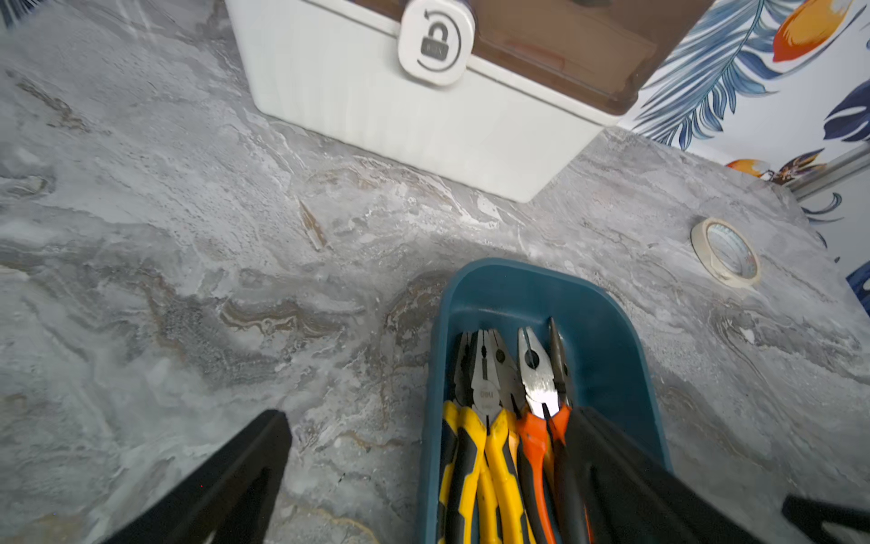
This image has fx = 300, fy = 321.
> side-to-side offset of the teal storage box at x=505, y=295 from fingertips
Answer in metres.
right 0.067
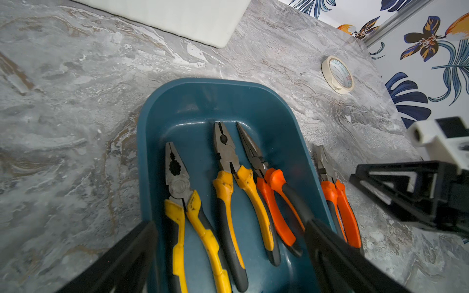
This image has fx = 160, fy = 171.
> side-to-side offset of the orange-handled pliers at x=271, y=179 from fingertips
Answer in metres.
right 0.045
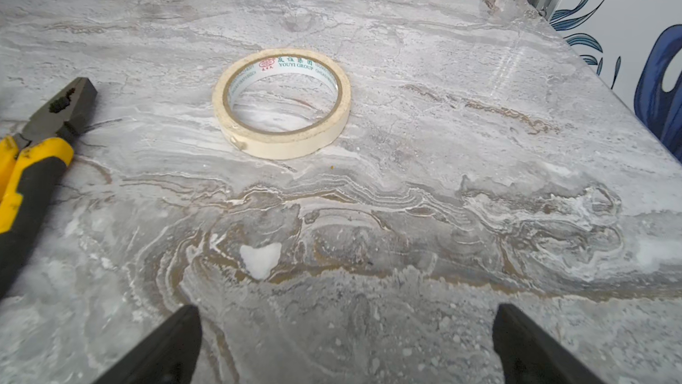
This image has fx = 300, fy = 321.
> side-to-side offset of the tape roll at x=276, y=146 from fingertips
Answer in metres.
left 0.049
